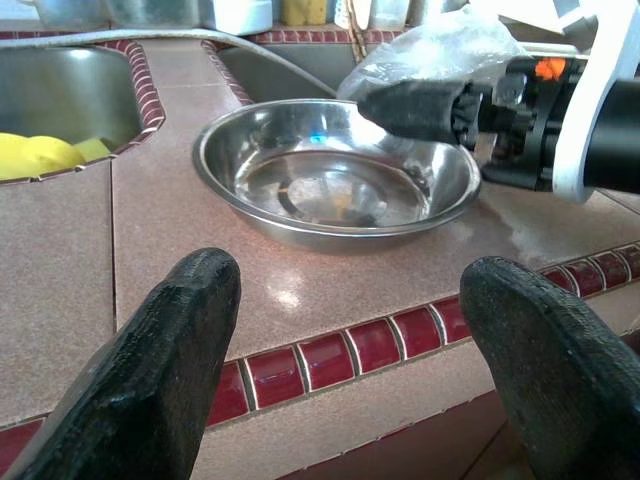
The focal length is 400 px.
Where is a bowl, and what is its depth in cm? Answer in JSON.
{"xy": [310, 172], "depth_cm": 24.1}
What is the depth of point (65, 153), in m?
0.351
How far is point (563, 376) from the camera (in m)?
0.064
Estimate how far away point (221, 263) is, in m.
0.094
